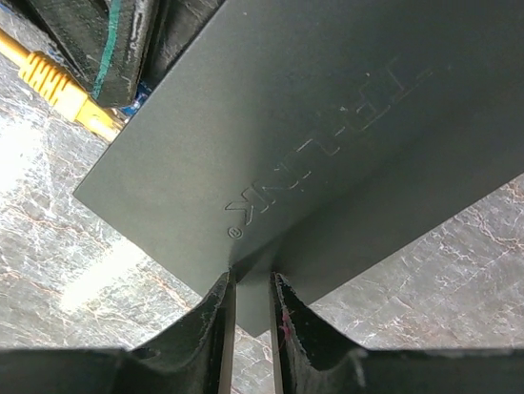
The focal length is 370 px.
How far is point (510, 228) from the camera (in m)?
0.154
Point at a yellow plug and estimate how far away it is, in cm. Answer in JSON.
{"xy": [47, 78], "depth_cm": 12.6}
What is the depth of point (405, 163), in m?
0.122
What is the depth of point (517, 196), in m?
0.147
